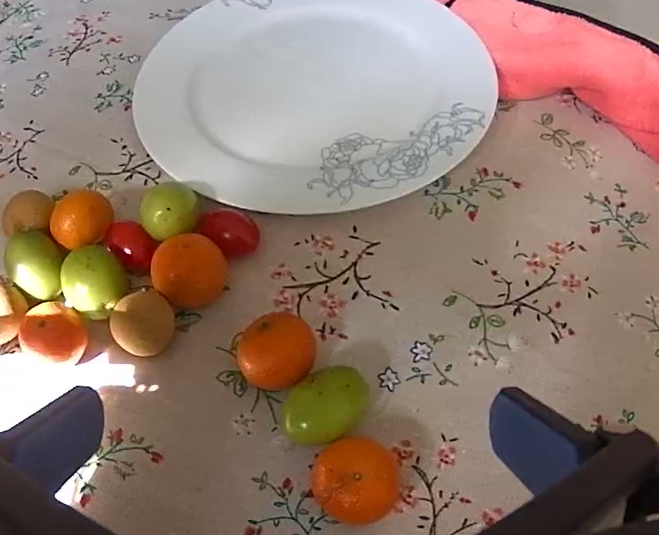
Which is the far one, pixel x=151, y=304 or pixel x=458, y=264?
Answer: pixel x=458, y=264
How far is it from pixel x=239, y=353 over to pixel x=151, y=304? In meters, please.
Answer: 0.042
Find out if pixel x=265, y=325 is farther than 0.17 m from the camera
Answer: Yep
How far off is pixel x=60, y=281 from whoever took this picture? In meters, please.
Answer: 0.244
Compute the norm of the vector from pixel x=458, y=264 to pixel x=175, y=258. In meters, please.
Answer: 0.130
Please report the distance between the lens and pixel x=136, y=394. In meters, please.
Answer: 0.238
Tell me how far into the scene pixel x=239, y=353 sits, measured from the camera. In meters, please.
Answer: 0.232
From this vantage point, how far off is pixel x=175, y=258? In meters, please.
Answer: 0.244
